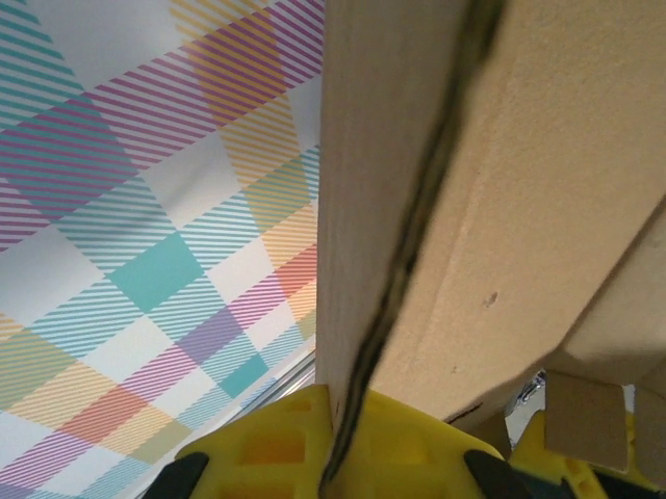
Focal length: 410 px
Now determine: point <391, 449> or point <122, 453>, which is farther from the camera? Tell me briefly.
Point <122, 453> lies farther out.

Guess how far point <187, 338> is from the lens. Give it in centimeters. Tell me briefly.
The depth is 58.5 centimeters.

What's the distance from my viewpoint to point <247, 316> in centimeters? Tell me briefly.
Point <247, 316> sits about 64.7 centimeters away.

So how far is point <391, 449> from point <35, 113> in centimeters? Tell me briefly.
About 35.7 centimeters.

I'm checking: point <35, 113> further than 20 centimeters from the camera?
Yes.

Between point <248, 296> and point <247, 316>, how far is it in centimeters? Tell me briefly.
About 4.5 centimeters.

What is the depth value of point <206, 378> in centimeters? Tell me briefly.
Close to 67.9 centimeters.

